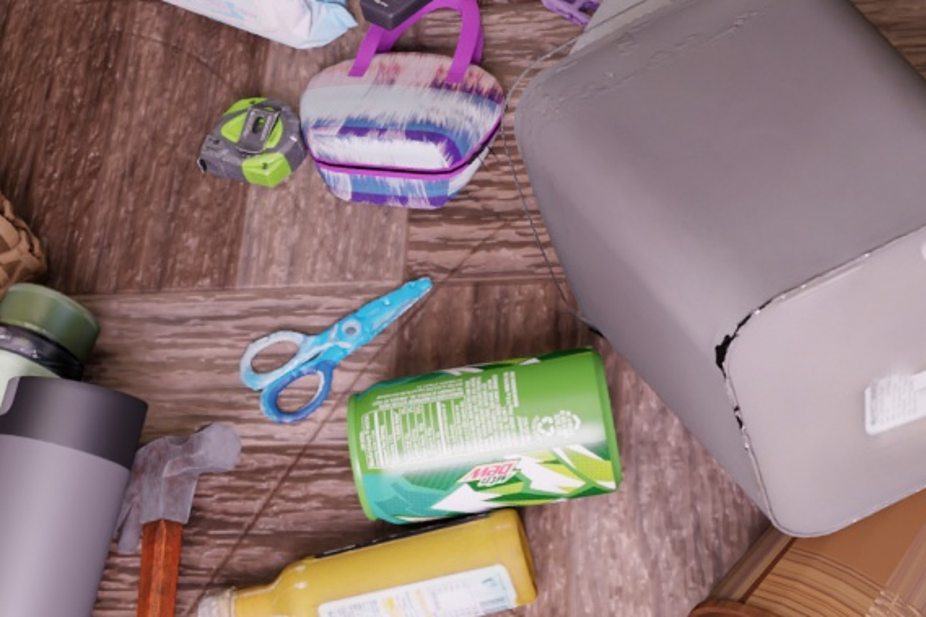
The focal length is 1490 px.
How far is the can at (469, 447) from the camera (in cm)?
84.3
